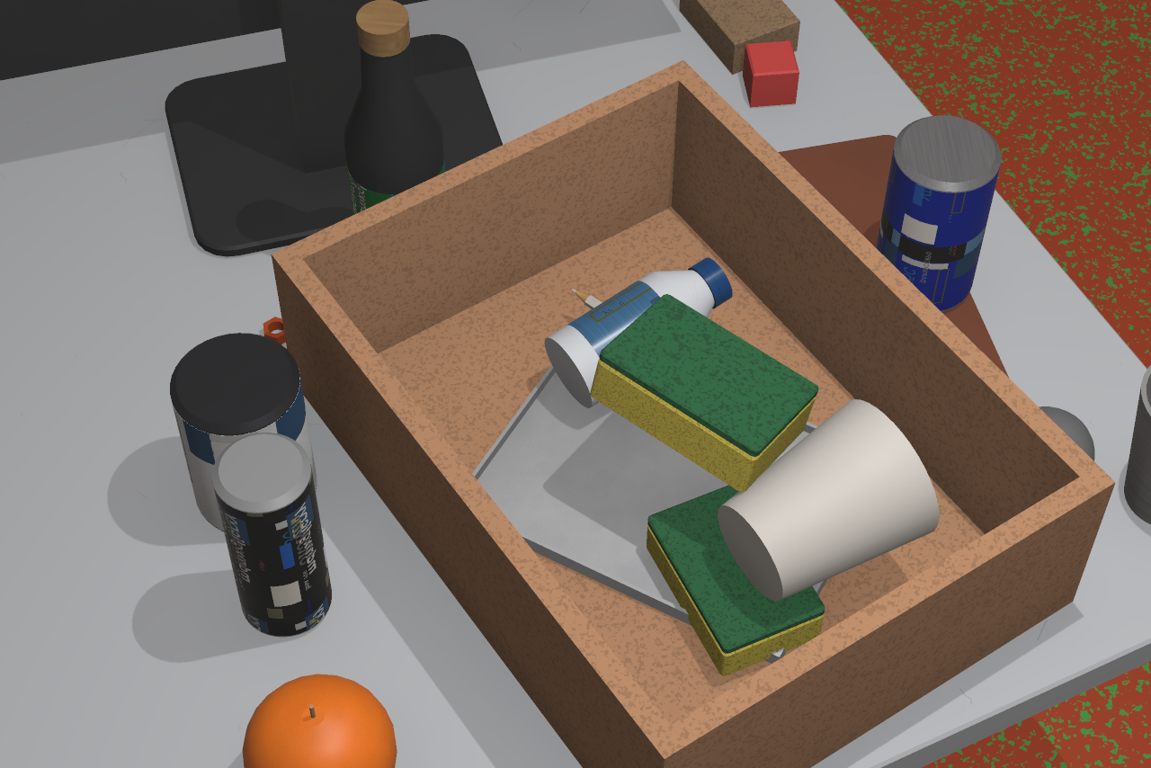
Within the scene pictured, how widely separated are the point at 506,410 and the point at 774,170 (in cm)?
22.3

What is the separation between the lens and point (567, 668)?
1.083 meters

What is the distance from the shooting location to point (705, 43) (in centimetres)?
150.9

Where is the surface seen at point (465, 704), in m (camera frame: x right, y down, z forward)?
(-0.062, 0.182, 1.169)

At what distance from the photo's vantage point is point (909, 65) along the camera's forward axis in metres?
2.402

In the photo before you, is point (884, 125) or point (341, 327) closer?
point (341, 327)

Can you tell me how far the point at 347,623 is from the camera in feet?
3.942

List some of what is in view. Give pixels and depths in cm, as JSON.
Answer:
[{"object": "cup", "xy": [830, 504], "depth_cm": 112.7}, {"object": "sponge", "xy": [724, 588], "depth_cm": 117.2}]

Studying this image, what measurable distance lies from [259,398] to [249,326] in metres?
0.185

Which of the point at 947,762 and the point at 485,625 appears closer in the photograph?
the point at 485,625

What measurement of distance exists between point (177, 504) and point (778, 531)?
0.375m

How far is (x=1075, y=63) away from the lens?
7.889 feet

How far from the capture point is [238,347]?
1188 millimetres

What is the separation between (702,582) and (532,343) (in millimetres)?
229

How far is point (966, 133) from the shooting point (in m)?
1.280

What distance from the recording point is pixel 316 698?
3.564 ft

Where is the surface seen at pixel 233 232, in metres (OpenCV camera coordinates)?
(-0.228, -0.101, 1.378)

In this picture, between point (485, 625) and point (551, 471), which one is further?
point (551, 471)
